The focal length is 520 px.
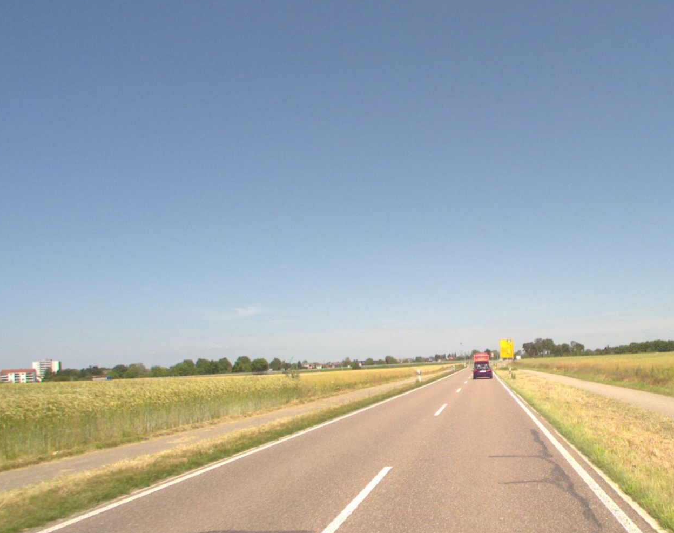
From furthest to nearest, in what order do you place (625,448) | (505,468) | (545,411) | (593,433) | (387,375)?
(387,375)
(545,411)
(593,433)
(625,448)
(505,468)

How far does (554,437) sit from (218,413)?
1647 cm

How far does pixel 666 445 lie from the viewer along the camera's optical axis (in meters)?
8.13

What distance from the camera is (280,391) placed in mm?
30120

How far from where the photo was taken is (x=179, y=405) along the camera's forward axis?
68.7 feet

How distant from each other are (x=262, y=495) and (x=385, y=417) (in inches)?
355

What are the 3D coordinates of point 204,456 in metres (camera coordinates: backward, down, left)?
(-9.69, 3.28, 2.26)

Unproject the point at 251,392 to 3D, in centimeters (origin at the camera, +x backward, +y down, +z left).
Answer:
(-2610, 589, 388)

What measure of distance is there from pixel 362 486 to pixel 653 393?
64.9 ft

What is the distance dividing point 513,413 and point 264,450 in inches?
290

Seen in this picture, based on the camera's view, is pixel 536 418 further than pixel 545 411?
No

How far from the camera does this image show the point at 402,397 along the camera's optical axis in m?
24.5

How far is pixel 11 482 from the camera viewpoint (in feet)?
11.0

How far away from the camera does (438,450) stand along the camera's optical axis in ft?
28.2

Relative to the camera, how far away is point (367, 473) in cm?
710

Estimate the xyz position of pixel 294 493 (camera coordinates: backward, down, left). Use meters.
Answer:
(-6.31, 2.67, 0.51)

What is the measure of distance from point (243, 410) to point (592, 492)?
21.6 m

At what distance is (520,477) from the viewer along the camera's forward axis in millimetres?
6137

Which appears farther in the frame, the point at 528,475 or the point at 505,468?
the point at 505,468

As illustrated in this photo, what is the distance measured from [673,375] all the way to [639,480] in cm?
2181

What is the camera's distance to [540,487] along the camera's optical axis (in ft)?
18.1

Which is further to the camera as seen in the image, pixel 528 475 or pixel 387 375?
pixel 387 375

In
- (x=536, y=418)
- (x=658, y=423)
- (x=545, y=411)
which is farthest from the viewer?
(x=545, y=411)
